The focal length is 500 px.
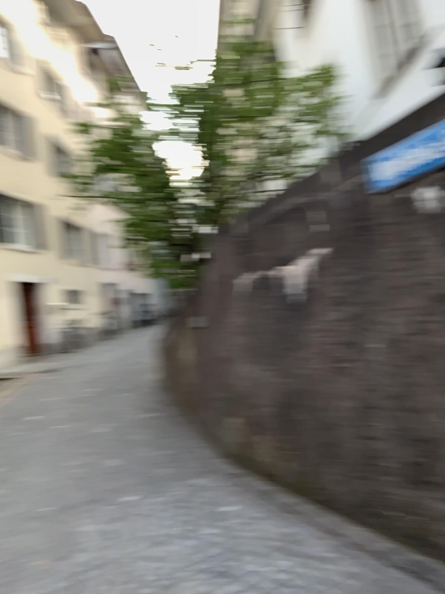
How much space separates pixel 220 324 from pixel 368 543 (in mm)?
2183

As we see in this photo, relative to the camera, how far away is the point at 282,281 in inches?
143

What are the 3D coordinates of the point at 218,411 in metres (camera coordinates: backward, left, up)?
(-4.57, 0.05, -1.06)

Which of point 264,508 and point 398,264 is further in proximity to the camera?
point 264,508

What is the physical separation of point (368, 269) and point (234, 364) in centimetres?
173

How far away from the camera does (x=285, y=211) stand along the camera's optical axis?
3.59m

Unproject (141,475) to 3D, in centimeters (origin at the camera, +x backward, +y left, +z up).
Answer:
(-438, 72, -158)

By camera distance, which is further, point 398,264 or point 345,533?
point 345,533

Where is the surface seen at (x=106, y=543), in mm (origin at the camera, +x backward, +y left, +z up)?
(-3262, 765, -1621)

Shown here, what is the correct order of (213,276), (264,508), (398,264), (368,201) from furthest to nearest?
(213,276) > (264,508) > (368,201) > (398,264)

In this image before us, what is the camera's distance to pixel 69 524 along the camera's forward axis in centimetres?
363

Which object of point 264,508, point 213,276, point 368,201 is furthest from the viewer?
point 213,276

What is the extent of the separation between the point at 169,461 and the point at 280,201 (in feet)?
8.53

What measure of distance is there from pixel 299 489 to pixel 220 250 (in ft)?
6.80

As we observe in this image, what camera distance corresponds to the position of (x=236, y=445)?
13.9 feet

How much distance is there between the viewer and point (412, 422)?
2566 millimetres

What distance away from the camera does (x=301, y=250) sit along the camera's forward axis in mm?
3430

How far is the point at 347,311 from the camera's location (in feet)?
9.92

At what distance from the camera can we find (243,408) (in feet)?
13.5

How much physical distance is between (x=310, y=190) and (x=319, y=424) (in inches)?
60.7

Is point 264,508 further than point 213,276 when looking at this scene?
No

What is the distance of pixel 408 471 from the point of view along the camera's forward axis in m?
2.60

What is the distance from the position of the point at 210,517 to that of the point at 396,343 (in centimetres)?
176
